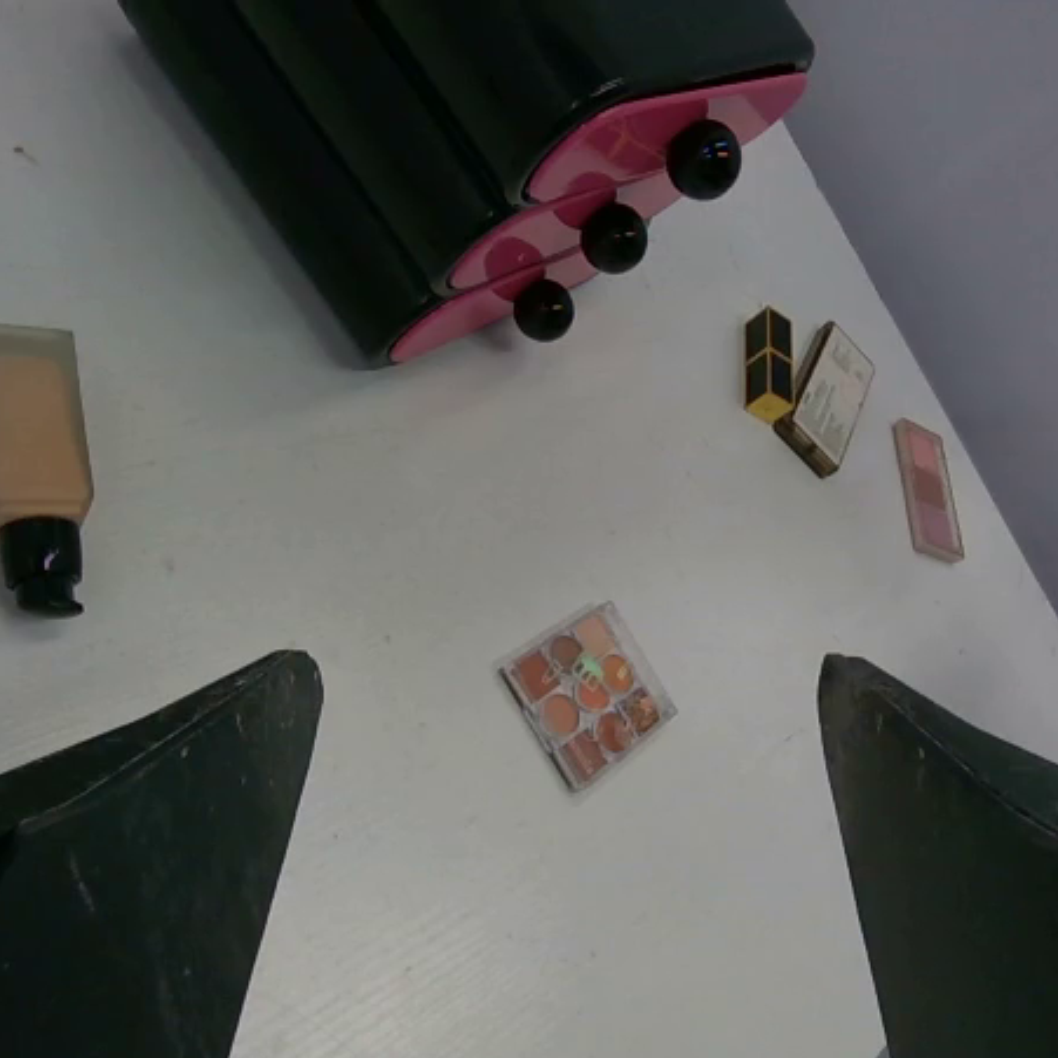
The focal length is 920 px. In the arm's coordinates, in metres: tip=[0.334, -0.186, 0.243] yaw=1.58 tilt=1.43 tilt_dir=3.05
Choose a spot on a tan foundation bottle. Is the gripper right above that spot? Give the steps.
Tan foundation bottle: pixel (31, 446)
Where the gripper would land: (198, 884)
Offset right in the image: about -0.089 m
Offset up in the image: about 0.122 m
Image right, in the arm's axes = (cos(yaw), sin(yaw)) = (cos(1.58), sin(1.58)) = (-0.009, 1.000)
Image up, in the arm's axes = (-sin(yaw), cos(yaw)) = (-1.000, -0.009)
Move = offset right * image right + offset up * image up = -0.089 * (-0.009, 1.000) + 0.122 * (-1.000, -0.009) = (-0.121, -0.090) m
Target = tip + move = (0.334, -0.186) + (-0.121, -0.090) = (0.213, -0.276) m
Length of the move = sqrt((-0.121)^2 + (-0.090)^2) = 0.151 m
Lined up (within 0.02 m)? 0.151 >= 0.02, so no
